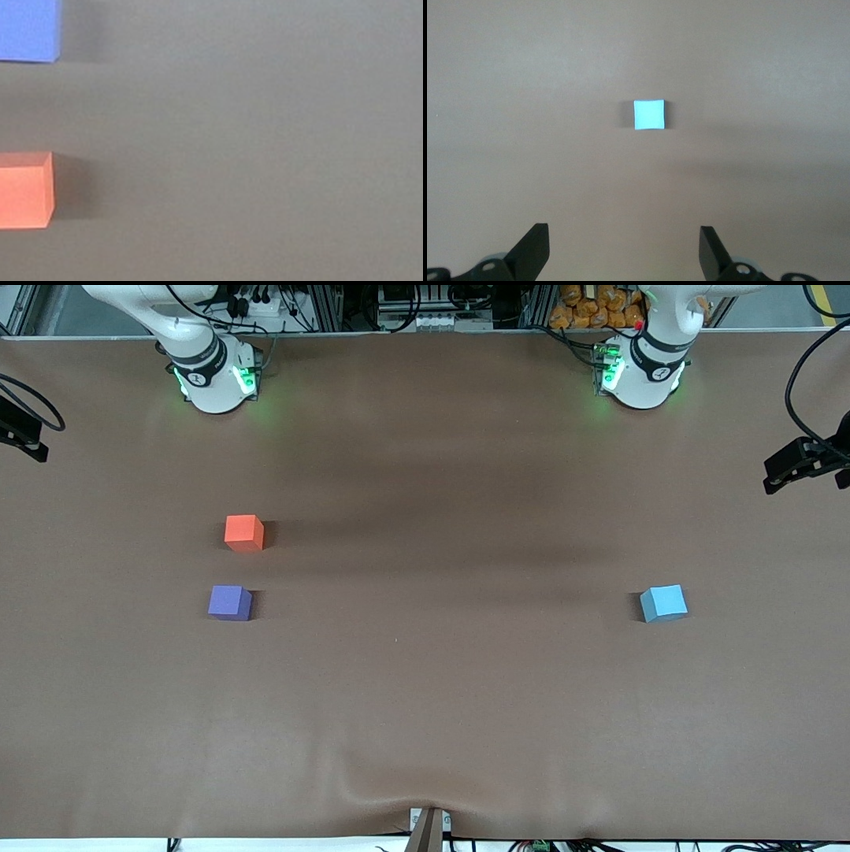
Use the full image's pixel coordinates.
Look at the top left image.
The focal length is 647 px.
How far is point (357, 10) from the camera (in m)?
0.64
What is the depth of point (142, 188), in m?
0.67
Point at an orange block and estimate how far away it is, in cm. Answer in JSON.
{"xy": [15, 188], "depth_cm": 60.7}
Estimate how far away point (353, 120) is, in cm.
66.3
